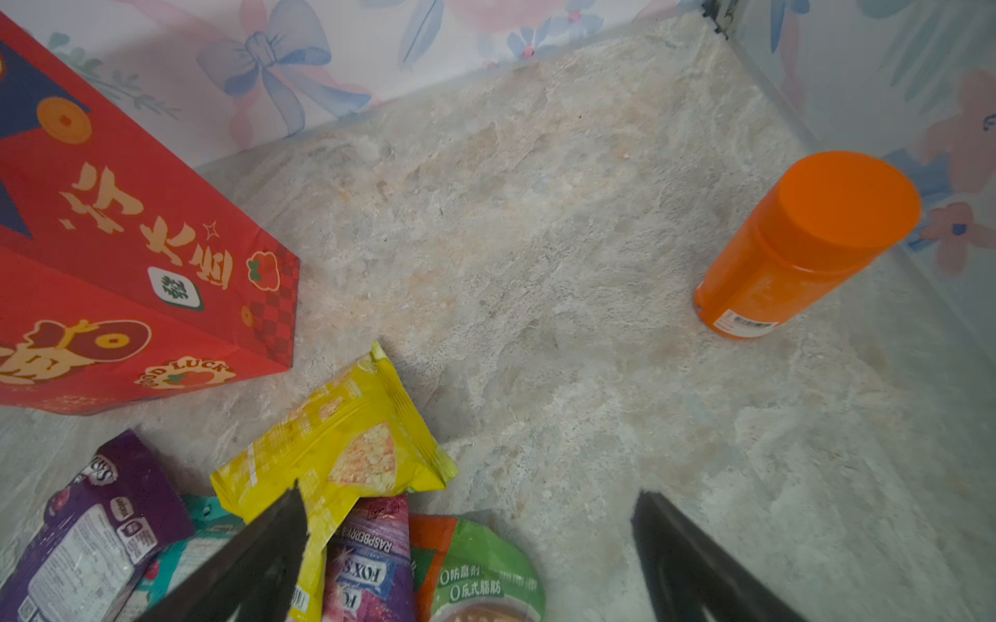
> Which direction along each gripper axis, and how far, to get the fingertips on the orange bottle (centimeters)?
You'd move 15.4 cm right, 3.7 cm up and 9.3 cm forward.
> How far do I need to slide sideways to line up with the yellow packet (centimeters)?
Should be 7.2 cm left.
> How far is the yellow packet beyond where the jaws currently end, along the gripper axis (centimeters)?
9.0 cm ahead.
